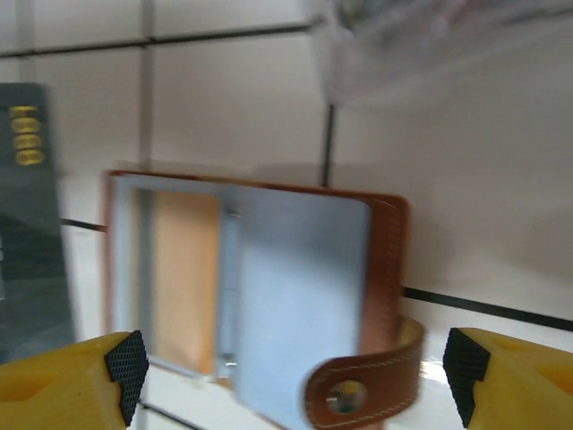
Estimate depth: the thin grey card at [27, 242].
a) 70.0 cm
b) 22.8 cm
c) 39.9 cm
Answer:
b)
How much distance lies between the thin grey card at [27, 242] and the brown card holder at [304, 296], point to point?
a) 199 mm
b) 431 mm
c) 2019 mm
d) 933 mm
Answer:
a)
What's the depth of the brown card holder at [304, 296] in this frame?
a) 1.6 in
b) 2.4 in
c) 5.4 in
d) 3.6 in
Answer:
c)
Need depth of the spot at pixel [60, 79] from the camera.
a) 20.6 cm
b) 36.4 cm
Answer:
a)
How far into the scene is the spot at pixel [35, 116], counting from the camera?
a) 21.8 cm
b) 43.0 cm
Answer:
a)
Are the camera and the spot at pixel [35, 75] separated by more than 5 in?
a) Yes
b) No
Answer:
a)
